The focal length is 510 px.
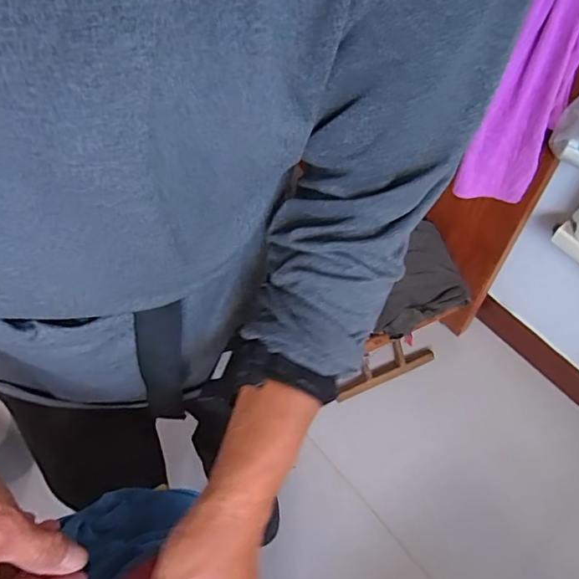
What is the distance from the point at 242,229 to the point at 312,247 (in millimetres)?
53

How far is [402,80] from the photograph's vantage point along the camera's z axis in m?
0.253

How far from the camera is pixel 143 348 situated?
1.334 ft

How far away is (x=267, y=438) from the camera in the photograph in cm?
34.0

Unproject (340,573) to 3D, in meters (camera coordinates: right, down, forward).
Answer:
(0.118, 0.620, 1.128)

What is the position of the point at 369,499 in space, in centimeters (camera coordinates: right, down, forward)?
(19.5, 49.6, 121.2)

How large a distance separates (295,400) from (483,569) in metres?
1.049

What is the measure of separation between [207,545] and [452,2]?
32.2 centimetres

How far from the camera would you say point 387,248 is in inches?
13.86

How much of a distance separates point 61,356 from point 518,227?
0.893 metres

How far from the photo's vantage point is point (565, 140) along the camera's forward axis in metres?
0.770

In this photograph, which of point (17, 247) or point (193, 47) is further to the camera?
point (17, 247)

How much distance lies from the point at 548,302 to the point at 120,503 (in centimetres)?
110.2

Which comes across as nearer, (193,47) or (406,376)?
(193,47)

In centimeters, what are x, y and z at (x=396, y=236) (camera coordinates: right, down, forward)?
(7.6, -3.7, 35.0)

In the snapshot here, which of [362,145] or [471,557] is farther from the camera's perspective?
[471,557]

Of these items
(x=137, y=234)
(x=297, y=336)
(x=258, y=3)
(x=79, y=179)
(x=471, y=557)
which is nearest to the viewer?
(x=258, y=3)

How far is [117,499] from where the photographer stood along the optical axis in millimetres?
499

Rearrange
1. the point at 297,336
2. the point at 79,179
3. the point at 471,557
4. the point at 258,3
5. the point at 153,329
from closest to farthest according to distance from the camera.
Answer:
the point at 258,3
the point at 79,179
the point at 297,336
the point at 153,329
the point at 471,557

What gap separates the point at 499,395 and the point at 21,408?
1.115 metres

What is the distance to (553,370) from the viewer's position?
1284 mm

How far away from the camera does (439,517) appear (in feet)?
3.920

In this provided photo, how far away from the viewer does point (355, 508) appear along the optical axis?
3.935 ft
